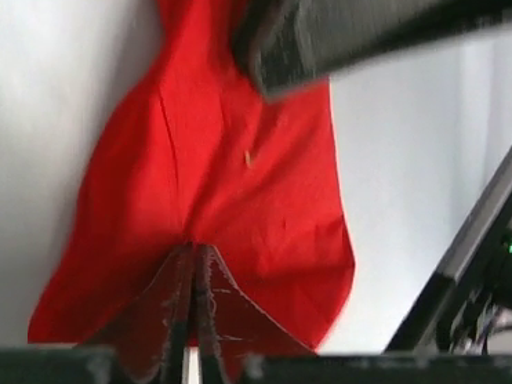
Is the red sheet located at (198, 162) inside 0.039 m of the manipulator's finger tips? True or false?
true

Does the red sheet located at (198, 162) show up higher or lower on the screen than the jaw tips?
higher

